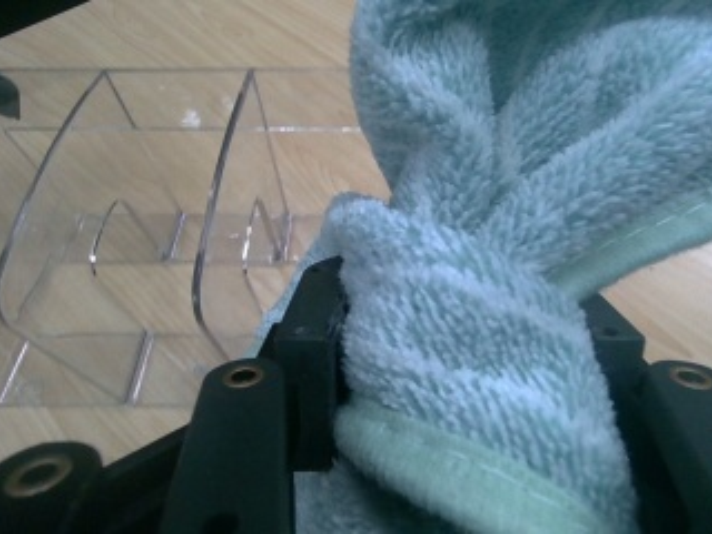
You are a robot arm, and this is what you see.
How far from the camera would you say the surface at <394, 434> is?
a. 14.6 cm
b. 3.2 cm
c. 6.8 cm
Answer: c.
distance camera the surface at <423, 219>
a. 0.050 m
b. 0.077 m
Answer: b.
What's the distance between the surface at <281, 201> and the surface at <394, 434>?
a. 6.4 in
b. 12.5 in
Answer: b.
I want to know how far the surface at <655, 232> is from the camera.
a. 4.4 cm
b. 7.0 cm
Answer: b.
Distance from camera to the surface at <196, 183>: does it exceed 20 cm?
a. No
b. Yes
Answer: b.
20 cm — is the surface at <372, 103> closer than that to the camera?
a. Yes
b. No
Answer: a.
